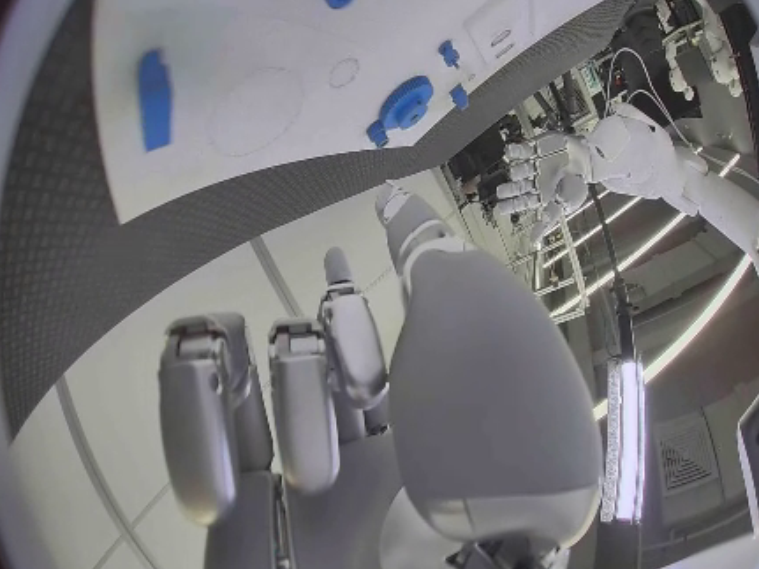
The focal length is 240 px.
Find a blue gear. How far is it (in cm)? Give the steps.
Position in the image: (405, 106)
Endpoints: (384, 127), (429, 82)
Size in pixels = sqrt((429 - 384)^2 + (127 - 82)^2) = 64 px
Physical size ≈ 5.9 cm
Distance = focal length * physical size / size in pixels = 240 * 5.9 / 64 = 22.1 cm
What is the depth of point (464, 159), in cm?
183.6
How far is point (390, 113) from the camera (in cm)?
21.2
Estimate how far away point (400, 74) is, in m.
0.178
